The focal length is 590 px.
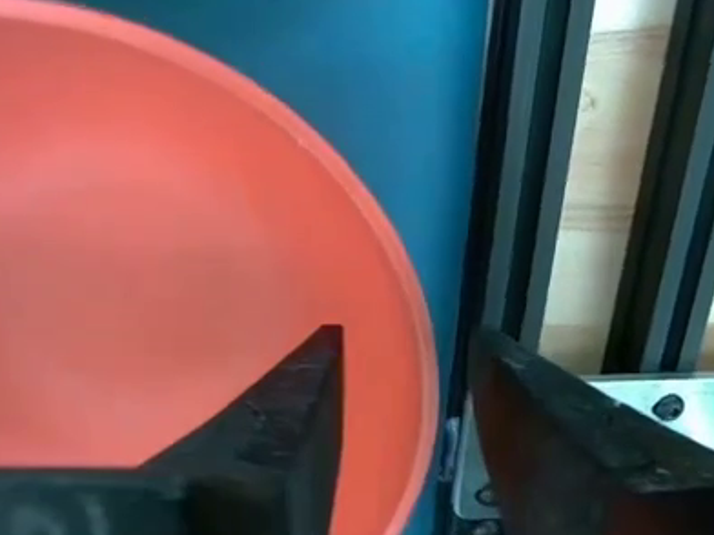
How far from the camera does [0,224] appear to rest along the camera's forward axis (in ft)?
0.455

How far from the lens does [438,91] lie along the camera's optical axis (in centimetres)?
17.3

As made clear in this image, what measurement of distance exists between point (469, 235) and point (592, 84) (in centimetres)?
6.0

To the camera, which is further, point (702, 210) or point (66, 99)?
point (702, 210)

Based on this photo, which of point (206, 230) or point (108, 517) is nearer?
point (108, 517)

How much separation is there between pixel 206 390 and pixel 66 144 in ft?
0.243

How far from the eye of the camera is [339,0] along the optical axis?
16.2 centimetres

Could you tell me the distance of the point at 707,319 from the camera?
19.2cm

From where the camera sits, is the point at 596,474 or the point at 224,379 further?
the point at 224,379

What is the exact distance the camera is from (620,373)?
0.680 ft

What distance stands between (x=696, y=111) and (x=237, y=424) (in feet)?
0.540

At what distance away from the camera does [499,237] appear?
0.576 ft

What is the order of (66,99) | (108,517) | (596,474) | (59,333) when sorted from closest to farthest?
1. (108,517)
2. (596,474)
3. (66,99)
4. (59,333)

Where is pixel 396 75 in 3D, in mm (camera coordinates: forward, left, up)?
(171, -11, 56)

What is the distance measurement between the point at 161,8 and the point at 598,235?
0.498ft

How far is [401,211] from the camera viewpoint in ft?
0.607

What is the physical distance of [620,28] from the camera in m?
0.175

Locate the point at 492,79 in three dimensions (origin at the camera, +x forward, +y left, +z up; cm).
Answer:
(17.1, -3.9, 5.5)

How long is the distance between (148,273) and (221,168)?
0.036 m

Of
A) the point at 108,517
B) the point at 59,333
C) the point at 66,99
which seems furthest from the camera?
the point at 59,333

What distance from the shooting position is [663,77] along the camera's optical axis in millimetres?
180

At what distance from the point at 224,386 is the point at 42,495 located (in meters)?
0.131

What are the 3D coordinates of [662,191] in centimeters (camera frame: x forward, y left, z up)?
(18.5, -9.6, 2.4)
